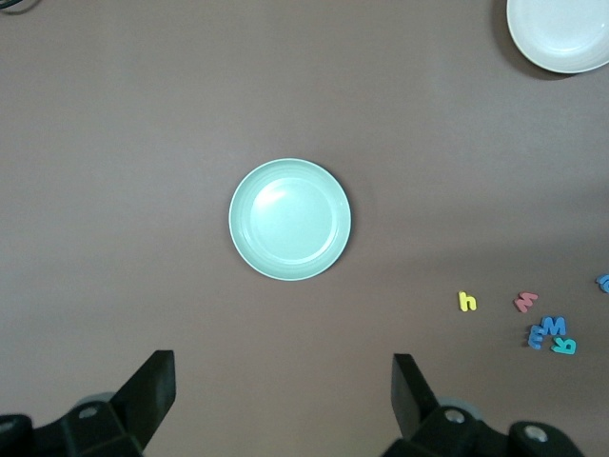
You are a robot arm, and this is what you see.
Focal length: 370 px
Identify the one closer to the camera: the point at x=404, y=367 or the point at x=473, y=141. the point at x=404, y=367
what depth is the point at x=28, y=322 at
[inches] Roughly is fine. approximately 27 inches
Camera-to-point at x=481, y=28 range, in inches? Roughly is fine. approximately 23 inches
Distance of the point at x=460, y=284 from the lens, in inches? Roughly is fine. approximately 24 inches
